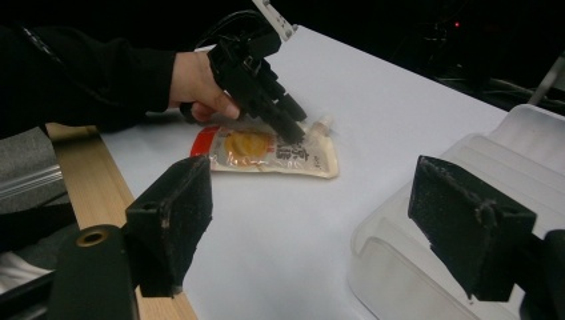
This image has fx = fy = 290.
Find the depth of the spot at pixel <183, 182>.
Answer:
Around 7.5 cm.
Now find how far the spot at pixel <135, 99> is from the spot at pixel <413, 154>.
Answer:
Best guess: 34.4 cm.
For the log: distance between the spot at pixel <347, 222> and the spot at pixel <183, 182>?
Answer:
About 22.6 cm.
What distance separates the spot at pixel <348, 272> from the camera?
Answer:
That's 23.3 cm.
